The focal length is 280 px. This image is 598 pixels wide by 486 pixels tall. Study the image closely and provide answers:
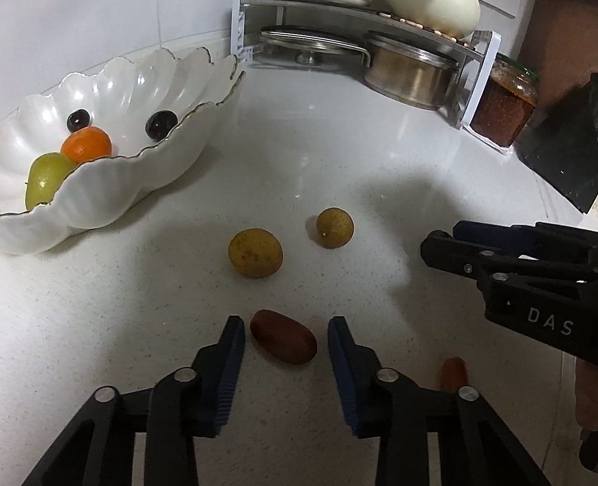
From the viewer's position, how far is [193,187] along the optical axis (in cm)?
18.5

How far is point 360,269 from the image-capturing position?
15.7cm

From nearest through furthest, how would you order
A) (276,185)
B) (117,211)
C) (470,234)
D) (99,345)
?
(99,345), (117,211), (470,234), (276,185)

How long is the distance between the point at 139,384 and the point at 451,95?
0.564 metres

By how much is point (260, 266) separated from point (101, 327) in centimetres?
9.2

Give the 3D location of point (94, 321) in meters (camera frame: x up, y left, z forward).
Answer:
(-0.041, 0.108, 0.114)

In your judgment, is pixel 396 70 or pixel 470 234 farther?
pixel 396 70

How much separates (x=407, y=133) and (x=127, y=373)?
340mm

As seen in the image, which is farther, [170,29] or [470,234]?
[170,29]

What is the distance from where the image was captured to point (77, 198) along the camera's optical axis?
9.4cm

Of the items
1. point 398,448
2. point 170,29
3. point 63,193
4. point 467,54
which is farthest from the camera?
point 170,29

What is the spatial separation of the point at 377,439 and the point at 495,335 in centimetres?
10.2

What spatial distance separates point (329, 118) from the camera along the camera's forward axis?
282 millimetres

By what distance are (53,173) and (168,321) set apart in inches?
4.70

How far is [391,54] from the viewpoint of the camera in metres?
0.316

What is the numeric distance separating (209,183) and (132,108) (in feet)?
0.541

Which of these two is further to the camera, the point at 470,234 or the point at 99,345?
the point at 470,234

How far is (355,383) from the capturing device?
0.248 ft

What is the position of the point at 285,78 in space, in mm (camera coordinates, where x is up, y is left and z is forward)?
(252, 19, 370)

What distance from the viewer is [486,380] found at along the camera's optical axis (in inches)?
4.63

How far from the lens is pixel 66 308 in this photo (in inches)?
4.48

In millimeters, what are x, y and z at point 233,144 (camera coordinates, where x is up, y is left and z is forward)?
(86, 56, 226)

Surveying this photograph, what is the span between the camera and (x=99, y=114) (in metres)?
0.229
